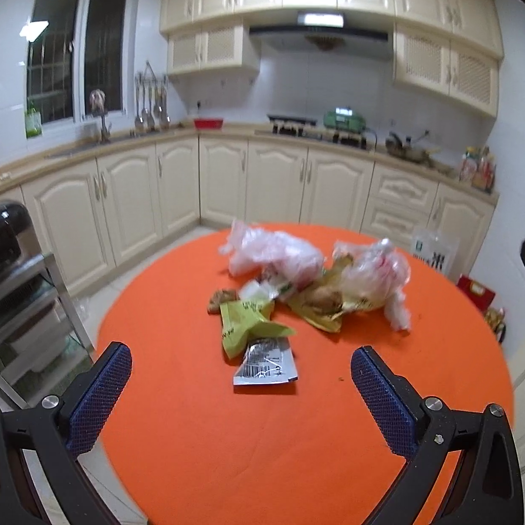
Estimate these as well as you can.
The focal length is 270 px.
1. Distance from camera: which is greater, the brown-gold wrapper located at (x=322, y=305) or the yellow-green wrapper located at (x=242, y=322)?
The brown-gold wrapper.
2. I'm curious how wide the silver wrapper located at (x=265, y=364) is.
0.063 meters.
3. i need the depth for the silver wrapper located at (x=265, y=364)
0.307 meters.
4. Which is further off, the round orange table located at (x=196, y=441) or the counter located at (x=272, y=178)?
The counter.
